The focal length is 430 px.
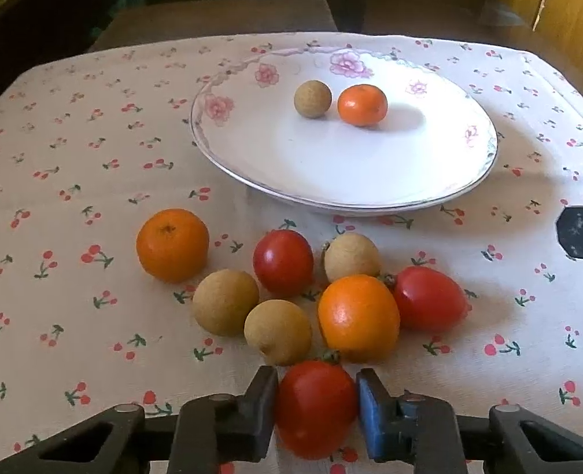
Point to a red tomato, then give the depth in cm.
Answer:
[314,408], 12.9 cm

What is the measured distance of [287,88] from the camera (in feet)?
0.999

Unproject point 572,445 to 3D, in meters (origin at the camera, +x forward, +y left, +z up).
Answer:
(0.067, -0.057, -0.041)

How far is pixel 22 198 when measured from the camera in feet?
0.780

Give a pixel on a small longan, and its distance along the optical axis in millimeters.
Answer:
(313, 98), 277 millimeters

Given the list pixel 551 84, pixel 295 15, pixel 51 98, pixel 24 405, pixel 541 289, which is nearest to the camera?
pixel 24 405

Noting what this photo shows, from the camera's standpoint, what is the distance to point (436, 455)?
0.071 meters

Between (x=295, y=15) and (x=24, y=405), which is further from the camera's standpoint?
(x=295, y=15)

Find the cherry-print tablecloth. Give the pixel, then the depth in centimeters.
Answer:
[31, 189], 24.4 centimeters

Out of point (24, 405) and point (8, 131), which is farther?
point (8, 131)

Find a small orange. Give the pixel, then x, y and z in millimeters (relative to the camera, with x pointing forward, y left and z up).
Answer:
[363, 105], at (268, -45, 85)

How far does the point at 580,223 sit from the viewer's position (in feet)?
0.430

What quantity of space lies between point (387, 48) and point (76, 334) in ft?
1.190

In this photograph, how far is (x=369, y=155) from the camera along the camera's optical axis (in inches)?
10.40

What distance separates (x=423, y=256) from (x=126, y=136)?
0.213m

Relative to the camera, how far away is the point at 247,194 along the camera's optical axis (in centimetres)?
24.4

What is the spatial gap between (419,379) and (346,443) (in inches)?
1.68

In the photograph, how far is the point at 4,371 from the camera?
0.161m

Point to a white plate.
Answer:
[344,176]

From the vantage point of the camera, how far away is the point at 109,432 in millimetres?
84

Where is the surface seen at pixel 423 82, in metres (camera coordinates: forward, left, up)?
(0.295, -0.095, 0.116)

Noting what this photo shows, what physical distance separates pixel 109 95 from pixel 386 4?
3.845 ft
